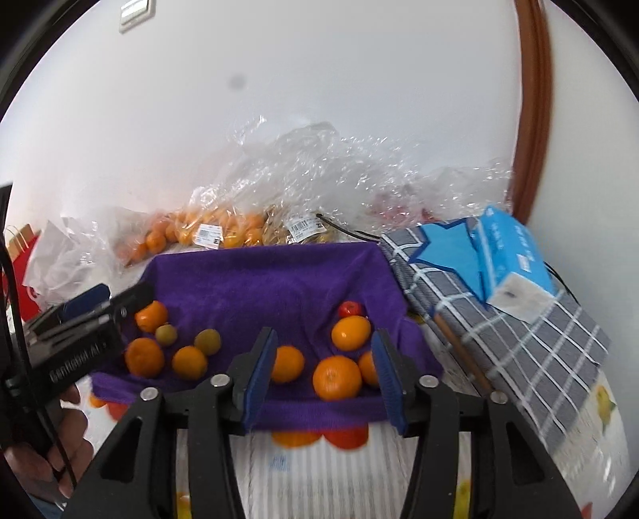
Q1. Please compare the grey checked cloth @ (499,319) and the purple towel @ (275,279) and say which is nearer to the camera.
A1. The grey checked cloth

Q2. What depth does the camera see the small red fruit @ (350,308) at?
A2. 9.9 inches

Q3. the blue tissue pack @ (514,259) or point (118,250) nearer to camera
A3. The blue tissue pack @ (514,259)

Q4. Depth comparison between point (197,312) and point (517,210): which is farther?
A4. Point (517,210)

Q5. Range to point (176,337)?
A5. 9.2 inches

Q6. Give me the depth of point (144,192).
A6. 16.0 inches

